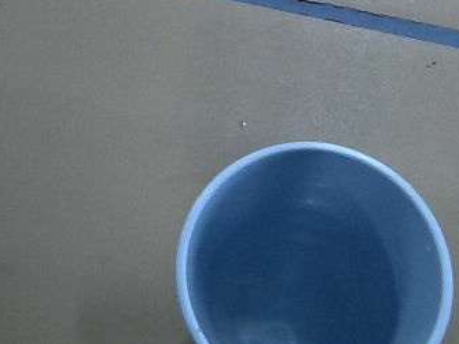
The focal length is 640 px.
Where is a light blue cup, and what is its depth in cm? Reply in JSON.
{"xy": [315, 281], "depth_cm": 27.1}
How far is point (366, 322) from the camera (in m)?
0.25
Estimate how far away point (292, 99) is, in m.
0.31
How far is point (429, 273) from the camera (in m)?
0.19
